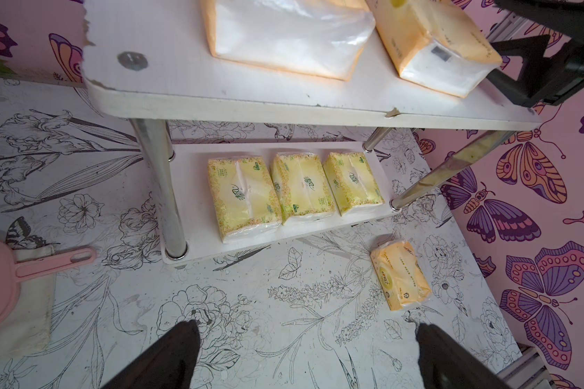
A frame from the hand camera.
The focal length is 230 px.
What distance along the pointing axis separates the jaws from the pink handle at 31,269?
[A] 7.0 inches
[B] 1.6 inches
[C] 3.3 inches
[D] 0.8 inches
A

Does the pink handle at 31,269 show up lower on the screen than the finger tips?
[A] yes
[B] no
B

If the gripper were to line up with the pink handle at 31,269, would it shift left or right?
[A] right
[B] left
B

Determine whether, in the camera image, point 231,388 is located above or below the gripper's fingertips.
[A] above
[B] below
B

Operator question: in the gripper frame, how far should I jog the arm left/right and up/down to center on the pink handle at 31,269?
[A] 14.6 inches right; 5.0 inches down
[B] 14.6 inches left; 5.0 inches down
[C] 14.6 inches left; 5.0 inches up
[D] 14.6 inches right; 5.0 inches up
B

